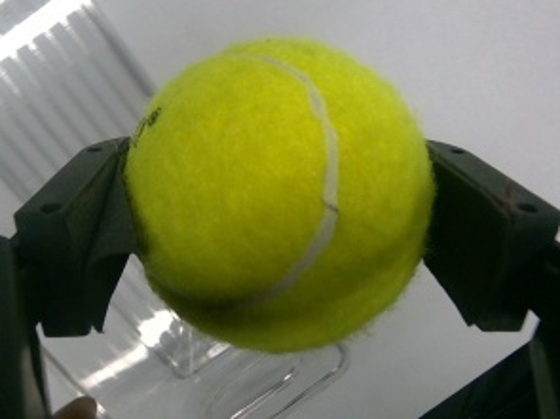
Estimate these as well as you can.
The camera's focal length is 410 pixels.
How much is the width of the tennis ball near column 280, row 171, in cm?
about 6.7 cm

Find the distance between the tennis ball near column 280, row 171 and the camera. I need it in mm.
about 77 mm

